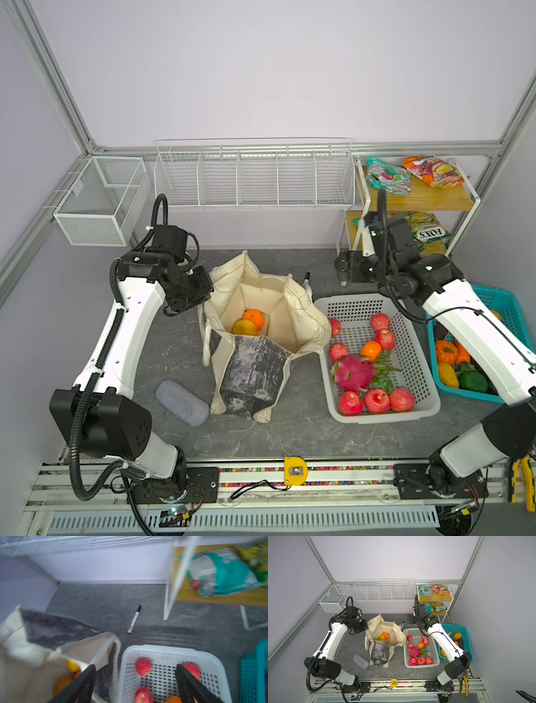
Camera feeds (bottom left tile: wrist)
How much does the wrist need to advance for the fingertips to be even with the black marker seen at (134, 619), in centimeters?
31.4 centimeters
